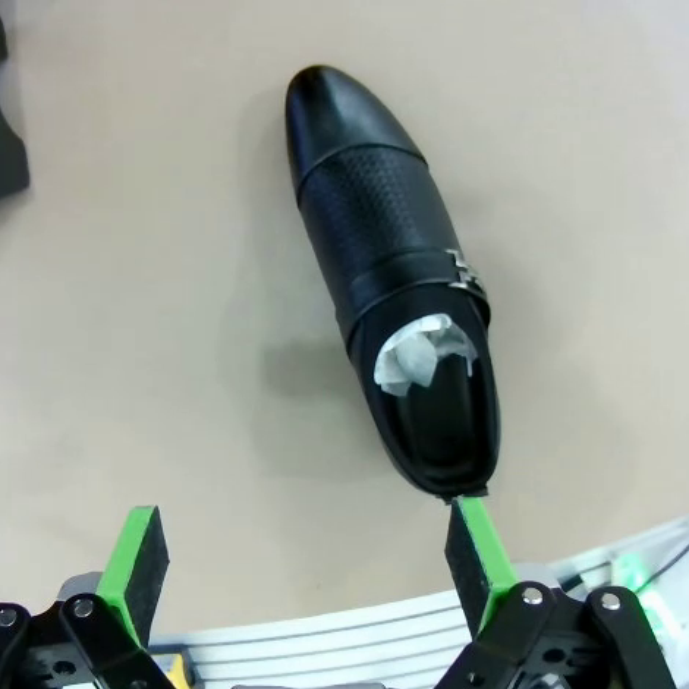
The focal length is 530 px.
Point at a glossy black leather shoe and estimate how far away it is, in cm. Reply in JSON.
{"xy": [411, 304], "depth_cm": 26.0}
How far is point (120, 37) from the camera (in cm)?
32.9
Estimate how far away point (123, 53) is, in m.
0.33
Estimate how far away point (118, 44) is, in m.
0.33
